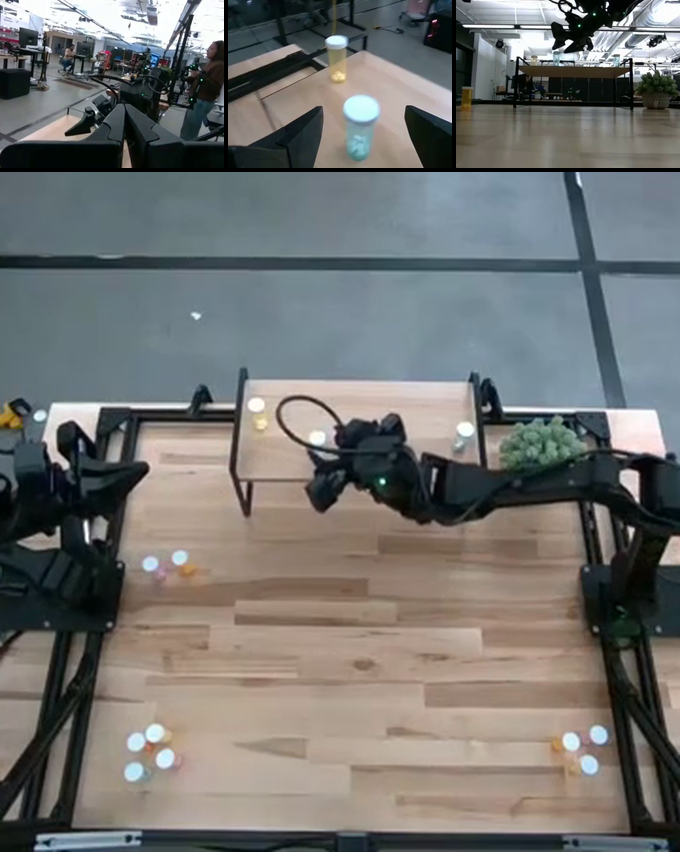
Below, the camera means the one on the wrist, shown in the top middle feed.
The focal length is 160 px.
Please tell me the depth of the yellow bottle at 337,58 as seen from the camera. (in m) Approx. 0.217 metres
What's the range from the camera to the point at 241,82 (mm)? Approx. 472 millimetres
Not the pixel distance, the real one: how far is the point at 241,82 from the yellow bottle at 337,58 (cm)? Approx. 37.5 centimetres
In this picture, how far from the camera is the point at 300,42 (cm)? Approx. 264.8 centimetres
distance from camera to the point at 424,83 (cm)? Approx. 23.1 centimetres
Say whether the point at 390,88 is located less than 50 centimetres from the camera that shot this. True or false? True
